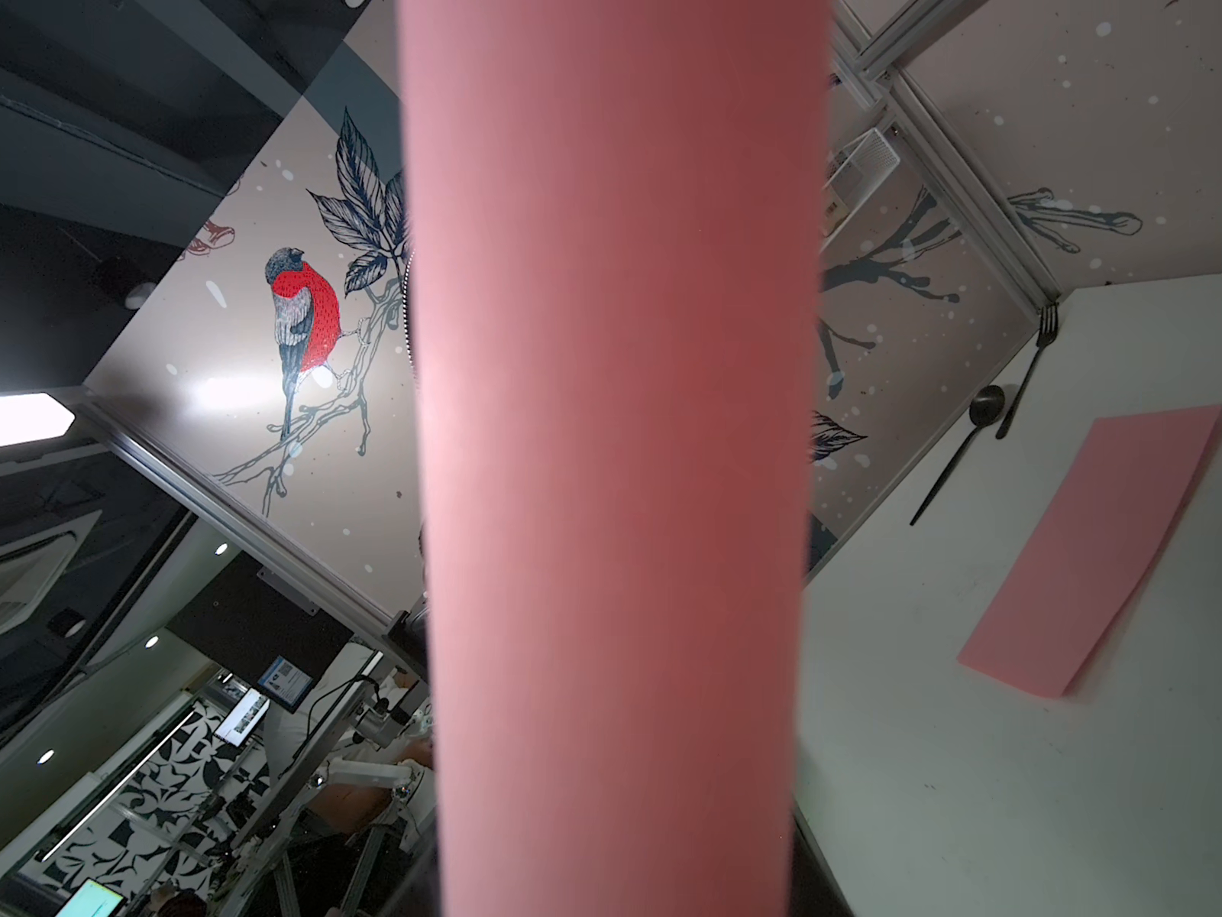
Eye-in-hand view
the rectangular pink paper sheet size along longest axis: 30.1 cm
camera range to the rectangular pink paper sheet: 47.3 cm
